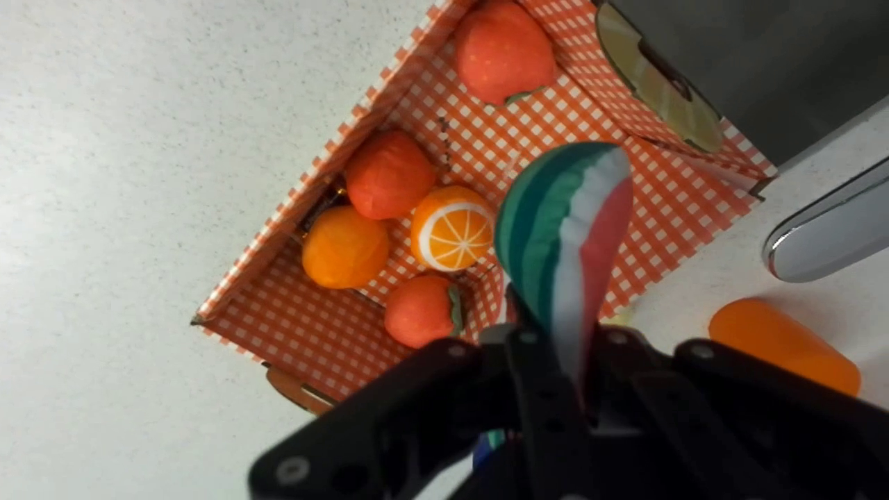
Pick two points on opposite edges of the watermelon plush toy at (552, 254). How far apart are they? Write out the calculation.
Actual size ≈ 3.5 cm
Edges: (495, 238), (610, 271)
Apparent size = √((610 − 495)² + (271 − 238)²) = 120 px
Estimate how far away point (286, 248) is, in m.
0.358
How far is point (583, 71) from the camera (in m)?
0.285
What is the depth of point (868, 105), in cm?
33.1
